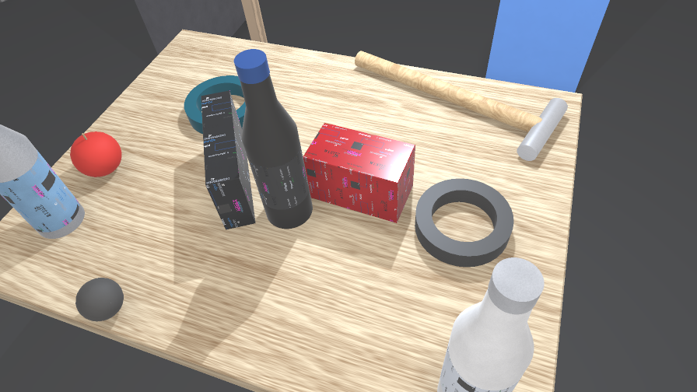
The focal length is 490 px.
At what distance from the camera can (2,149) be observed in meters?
0.520

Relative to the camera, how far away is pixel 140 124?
751 millimetres

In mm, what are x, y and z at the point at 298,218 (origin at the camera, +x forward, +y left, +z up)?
(600, 62, -27)

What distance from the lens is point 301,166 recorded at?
1.806ft

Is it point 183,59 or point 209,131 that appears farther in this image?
point 183,59

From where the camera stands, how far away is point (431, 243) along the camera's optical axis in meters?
0.557

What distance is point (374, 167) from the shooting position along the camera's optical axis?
56.1 centimetres

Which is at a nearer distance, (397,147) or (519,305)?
(519,305)

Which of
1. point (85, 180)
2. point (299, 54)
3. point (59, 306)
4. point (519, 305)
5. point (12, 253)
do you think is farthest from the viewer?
point (299, 54)

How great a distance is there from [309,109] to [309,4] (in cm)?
189.3

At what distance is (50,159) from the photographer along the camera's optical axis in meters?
1.866

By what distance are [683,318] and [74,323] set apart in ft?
4.774

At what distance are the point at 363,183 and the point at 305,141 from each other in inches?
6.71

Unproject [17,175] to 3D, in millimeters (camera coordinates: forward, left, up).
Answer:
(538, 365, 23)

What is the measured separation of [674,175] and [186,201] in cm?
163.4

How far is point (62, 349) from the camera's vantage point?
1383mm

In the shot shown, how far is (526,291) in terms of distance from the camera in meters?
0.288

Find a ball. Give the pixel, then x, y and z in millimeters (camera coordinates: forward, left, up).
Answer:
[99,299], at (517, 263, -110)

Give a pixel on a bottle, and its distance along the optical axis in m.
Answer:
[494, 333], 0.323 m
